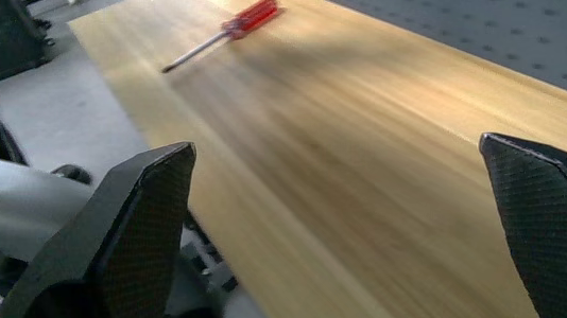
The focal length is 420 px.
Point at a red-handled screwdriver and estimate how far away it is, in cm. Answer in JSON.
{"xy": [248, 20], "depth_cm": 52.1}
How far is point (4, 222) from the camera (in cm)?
36.7
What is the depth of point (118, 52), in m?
0.566
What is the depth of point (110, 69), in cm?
52.8
